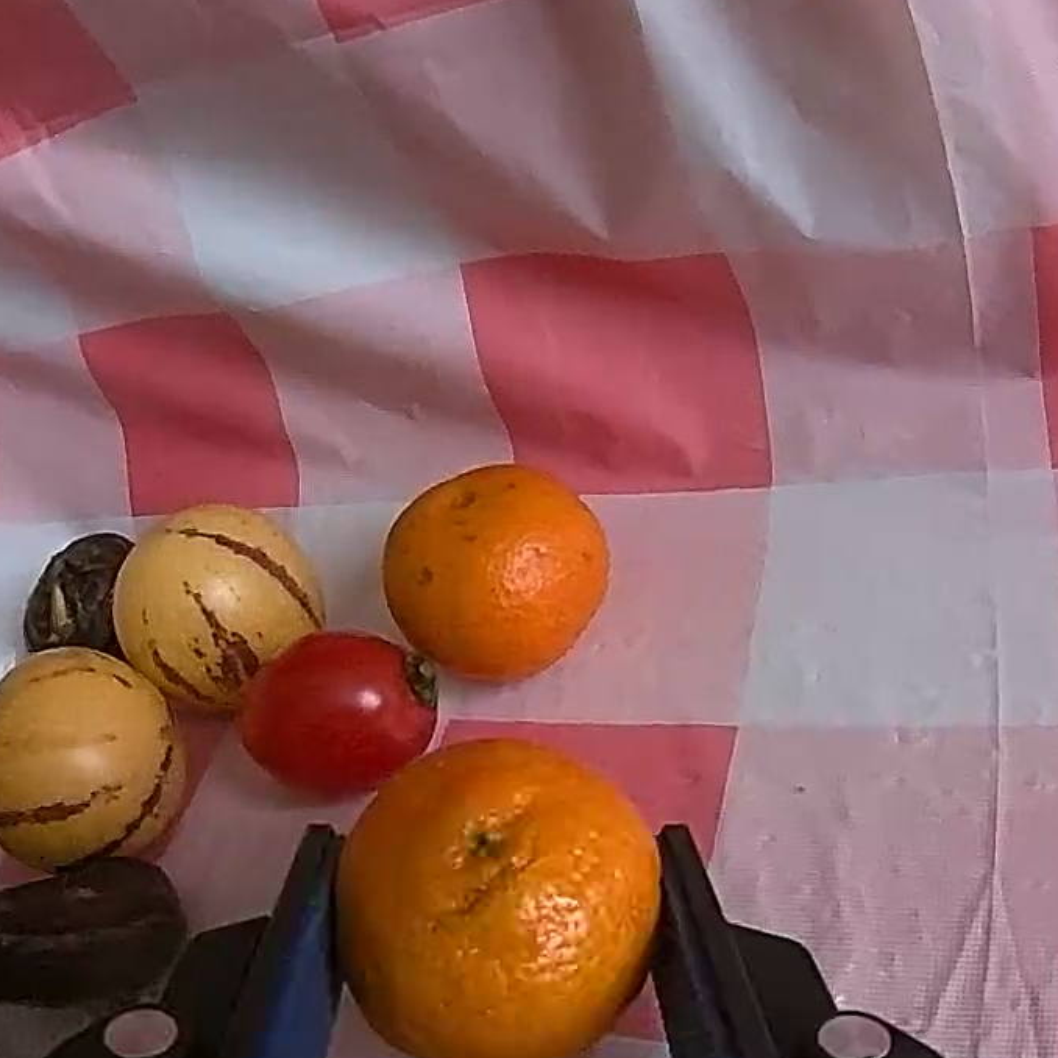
[request] Sliding the dark brown wrinkled fruit at x=95, y=932 straight sideways in the image until it meets the red fruit at x=337, y=713, which direction would it travel: right or left?
A: left
B: right
[reply] B
[request] Suppose the dark brown wrinkled fruit at x=95, y=932 leans over sideways onto the red fruit at x=337, y=713. Which side of the dark brown wrinkled fruit at x=95, y=932 should be propped, left or right, camera's view?
A: left
B: right
[reply] B
[request] If the items were listed from top to bottom as they appear in the image, would the dark brown wrinkled fruit at x=95, y=932 come after the red fruit at x=337, y=713?
A: yes
B: no
[reply] A
